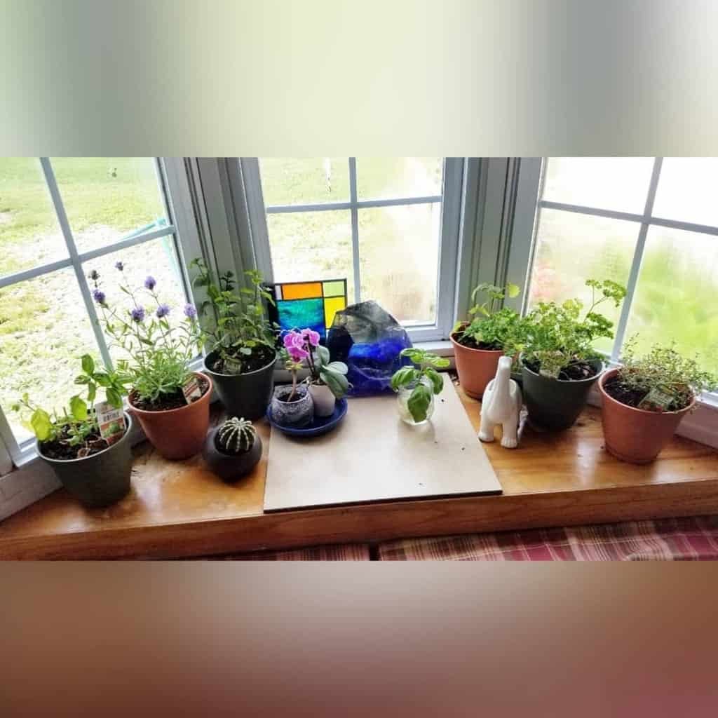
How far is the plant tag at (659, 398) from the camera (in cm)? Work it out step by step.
Opposite edges: (639, 401), (675, 401)
True span ≈ 7.5 cm
Apparent span = 675 - 639 = 36 px
Focal length ≈ 540 px
Depth = focal length · true span / apparent span = 540 · 7.5 / 36 = 112.5 cm
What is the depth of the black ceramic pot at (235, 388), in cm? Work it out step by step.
Opposite edges: (204, 363), (276, 363)
True span ≈ 17.5 cm
Apparent span = 276 - 204 = 72 px
Depth = focal length · true span / apparent span = 540 · 17.5 / 72 = 131.2 cm
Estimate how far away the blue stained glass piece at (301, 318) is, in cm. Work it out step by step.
Opposite edges: (277, 318), (325, 318)
True span ≈ 12.6 cm
Apparent span = 325 - 277 = 48 px
Depth = focal length · true span / apparent span = 540 · 12.6 / 48 = 141.8 cm
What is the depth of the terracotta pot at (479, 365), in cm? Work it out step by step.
Opposite edges: (492, 348), (471, 398)
True span ≈ 14.0 cm
Apparent span = √((492 - 471)² + (398 - 348)²) = 54 px
Depth = focal length · true span / apparent span = 540 · 14.0 / 54 = 140.0 cm
